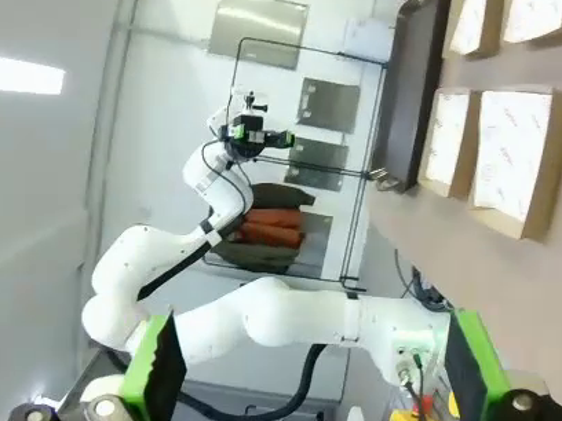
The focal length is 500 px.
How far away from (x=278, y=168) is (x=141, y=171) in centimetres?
119.0

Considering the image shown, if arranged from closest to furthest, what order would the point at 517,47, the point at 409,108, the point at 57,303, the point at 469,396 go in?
the point at 469,396 → the point at 517,47 → the point at 409,108 → the point at 57,303

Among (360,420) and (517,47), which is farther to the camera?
(360,420)

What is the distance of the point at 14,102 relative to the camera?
2.370m

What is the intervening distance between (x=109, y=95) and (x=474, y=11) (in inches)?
142.34

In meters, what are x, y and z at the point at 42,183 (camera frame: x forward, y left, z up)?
(2.892, 1.504, 0.154)

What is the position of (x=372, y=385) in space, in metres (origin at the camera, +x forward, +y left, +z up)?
(3.499, -0.666, -1.306)

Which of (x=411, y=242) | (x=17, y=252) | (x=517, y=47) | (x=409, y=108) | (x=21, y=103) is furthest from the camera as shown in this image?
(x=17, y=252)

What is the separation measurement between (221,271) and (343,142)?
5.041 ft

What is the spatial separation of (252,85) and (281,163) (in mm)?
706

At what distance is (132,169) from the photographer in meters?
4.163

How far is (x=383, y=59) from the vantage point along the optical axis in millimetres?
4162

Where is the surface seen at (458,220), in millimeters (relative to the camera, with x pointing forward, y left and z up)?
(637, -236, -15)

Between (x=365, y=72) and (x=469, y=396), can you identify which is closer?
(x=469, y=396)

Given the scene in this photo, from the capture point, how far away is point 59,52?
2.774 m

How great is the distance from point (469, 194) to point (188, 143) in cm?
373.8

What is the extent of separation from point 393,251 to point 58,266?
245.7 cm

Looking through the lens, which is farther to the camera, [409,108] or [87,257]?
[87,257]

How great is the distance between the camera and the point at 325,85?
165.50 inches

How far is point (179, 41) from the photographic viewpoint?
4.024 m

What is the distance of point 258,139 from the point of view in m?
0.971

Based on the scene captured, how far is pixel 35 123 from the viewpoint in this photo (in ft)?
8.740

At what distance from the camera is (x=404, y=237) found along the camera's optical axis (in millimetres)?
853
